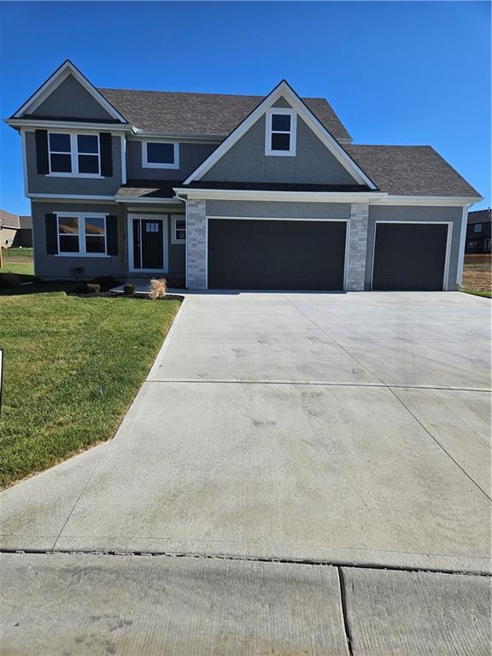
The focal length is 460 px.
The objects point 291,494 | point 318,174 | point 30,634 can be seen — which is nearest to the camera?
point 30,634

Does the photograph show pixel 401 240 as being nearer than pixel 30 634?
No

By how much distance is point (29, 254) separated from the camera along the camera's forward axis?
4884 centimetres

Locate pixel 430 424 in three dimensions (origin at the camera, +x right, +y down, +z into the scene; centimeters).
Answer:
(195, 102, 484)

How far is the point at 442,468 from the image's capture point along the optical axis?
395cm

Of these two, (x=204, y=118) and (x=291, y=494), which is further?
(x=204, y=118)

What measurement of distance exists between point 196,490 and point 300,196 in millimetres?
14118

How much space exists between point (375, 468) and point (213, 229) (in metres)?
13.8

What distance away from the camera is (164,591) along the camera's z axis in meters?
2.56

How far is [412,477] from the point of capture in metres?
3.79

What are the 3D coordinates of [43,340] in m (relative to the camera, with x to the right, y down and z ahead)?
(-3.57, 0.22, 8.06)

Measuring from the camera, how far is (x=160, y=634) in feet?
7.57

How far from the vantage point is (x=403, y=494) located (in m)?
3.53

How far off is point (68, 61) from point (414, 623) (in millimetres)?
20596

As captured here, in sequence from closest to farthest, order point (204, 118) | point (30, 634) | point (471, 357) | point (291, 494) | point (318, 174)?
point (30, 634) < point (291, 494) < point (471, 357) < point (318, 174) < point (204, 118)

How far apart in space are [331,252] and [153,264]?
24.6 feet

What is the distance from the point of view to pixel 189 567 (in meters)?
2.74

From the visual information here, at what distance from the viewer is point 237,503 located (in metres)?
3.39

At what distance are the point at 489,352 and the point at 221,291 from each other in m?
9.93

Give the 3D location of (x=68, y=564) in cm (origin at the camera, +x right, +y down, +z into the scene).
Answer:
(-107, 143, 276)

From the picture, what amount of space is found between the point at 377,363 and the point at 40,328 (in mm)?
6443

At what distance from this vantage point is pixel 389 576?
2709mm

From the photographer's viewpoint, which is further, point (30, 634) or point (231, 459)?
point (231, 459)
